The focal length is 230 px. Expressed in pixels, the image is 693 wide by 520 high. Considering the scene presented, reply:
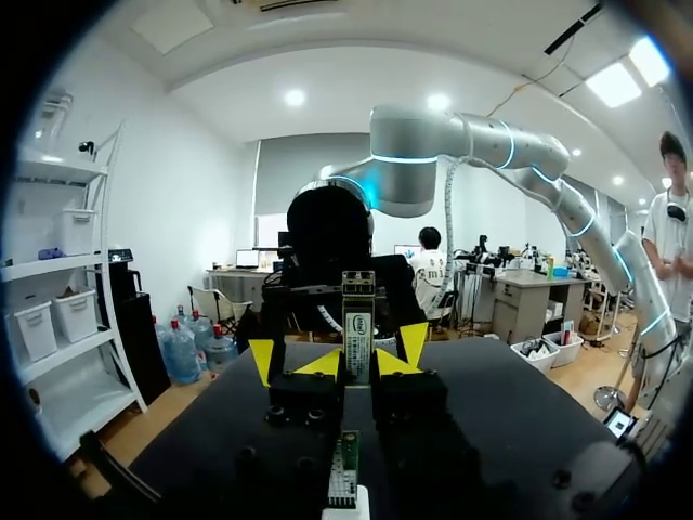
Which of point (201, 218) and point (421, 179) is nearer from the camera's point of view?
point (421, 179)

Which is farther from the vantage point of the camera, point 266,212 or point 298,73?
point 266,212

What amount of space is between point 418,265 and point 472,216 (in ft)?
5.255

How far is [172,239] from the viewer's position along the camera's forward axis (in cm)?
166.2

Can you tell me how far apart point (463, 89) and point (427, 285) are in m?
1.968

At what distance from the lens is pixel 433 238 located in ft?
6.210

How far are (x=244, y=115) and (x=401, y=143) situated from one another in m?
2.760

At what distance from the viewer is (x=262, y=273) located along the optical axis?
2.269 meters

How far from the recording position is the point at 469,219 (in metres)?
2.834

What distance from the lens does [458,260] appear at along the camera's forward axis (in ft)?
7.841

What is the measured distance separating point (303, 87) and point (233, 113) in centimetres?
93.7

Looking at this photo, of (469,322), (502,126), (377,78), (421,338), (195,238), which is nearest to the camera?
(421,338)

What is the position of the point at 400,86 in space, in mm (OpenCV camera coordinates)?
(416, -1740, 1689)

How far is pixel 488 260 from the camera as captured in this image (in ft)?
6.138

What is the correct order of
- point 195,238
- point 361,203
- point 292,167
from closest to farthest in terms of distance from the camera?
point 361,203 < point 195,238 < point 292,167

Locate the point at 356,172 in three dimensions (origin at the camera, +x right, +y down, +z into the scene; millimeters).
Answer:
(-1, -140, 326)

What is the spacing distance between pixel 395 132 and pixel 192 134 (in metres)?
2.635

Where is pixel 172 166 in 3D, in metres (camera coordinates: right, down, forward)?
(-1.797, -0.959, 1.514)

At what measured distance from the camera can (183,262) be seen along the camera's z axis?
6.036ft

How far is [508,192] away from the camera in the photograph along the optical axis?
274.5cm

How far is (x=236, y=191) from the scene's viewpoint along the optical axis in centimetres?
284.2

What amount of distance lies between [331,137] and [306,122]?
1.510 ft

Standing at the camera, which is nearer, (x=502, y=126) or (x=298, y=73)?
(x=502, y=126)
